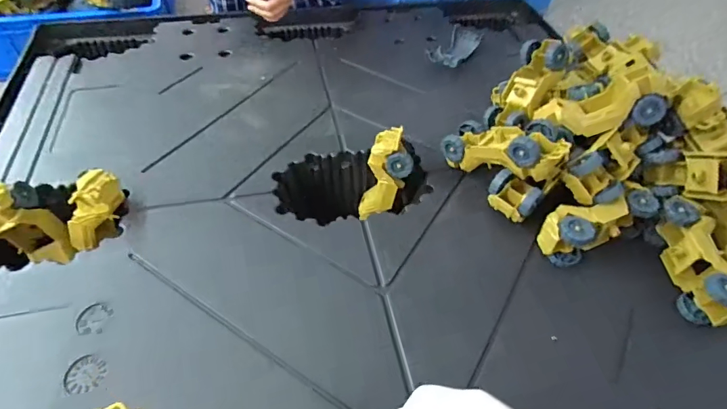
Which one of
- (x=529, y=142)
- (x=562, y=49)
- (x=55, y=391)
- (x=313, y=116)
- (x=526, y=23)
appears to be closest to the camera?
(x=55, y=391)

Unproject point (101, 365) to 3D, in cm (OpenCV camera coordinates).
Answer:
(-27.1, 16.6, 43.5)

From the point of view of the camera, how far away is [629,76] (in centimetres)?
53.6

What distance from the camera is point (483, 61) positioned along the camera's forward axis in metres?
0.777

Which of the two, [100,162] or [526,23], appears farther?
[526,23]

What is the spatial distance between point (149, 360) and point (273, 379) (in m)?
0.133

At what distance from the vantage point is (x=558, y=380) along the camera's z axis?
44.2 centimetres

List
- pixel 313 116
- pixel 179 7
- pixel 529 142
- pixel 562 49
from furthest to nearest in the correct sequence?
pixel 179 7
pixel 313 116
pixel 562 49
pixel 529 142

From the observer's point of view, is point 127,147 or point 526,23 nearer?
point 127,147

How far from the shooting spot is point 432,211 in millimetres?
585

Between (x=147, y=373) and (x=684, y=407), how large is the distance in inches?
21.62

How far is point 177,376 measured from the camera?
16.87 inches

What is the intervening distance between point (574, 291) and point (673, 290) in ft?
0.417

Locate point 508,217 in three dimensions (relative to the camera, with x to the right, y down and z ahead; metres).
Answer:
(0.194, 0.017, 0.565)

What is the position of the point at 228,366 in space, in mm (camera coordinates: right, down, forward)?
(-140, 169, 437)

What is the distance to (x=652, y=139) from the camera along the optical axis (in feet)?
1.809

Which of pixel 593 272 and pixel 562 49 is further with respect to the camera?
pixel 562 49

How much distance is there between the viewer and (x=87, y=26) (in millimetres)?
875

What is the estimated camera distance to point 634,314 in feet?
1.588

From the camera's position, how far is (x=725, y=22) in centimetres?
93.3

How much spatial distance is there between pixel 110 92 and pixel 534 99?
0.691m

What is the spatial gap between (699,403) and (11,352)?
0.713 metres

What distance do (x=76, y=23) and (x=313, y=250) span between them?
0.760 m
